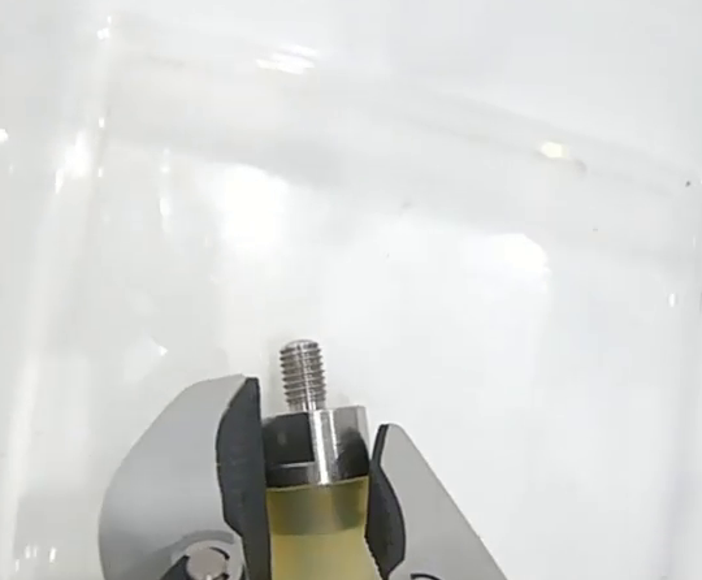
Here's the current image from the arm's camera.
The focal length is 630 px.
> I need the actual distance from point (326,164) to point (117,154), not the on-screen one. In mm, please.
Best guess: 55 mm.
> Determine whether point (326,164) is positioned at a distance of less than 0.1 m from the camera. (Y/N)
N
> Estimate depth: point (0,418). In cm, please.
It's 14.6 cm away.
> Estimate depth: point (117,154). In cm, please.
Roughly 16.8 cm.
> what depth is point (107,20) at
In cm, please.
It's about 17.8 cm away.
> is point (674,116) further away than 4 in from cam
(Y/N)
Y
